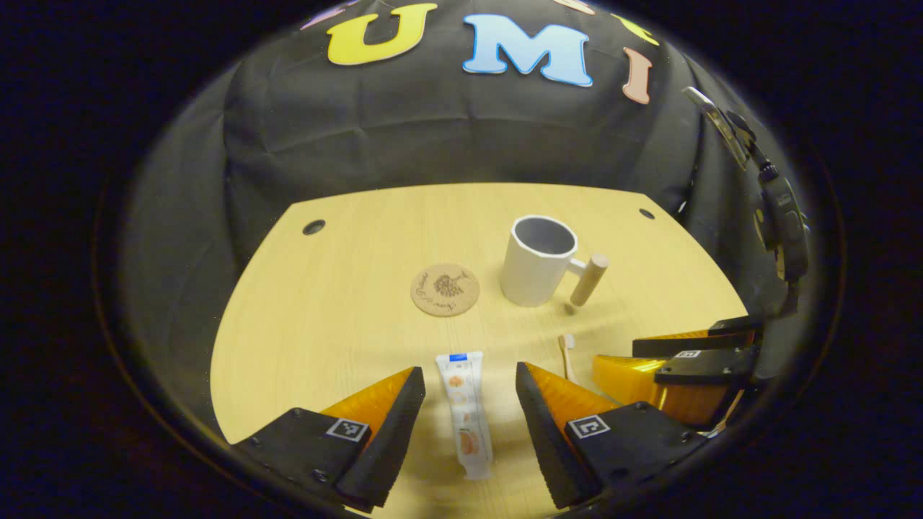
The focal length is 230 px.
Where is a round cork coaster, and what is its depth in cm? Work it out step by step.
Pixel: (445, 290)
Edge pixels: (410, 290), (479, 290)
Apparent size = 479 - 410 = 69 px
Physical size ≈ 8.9 cm
Depth = focal length · physical size / apparent size = 230 · 8.9 / 69 = 29.7 cm
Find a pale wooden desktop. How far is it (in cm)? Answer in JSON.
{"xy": [324, 324], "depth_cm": 24.8}
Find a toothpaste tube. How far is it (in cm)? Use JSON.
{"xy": [465, 414], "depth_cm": 16.9}
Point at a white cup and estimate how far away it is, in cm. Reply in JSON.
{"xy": [537, 263], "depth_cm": 21.9}
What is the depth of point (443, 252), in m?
0.358
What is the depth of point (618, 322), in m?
0.250
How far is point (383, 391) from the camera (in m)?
0.107
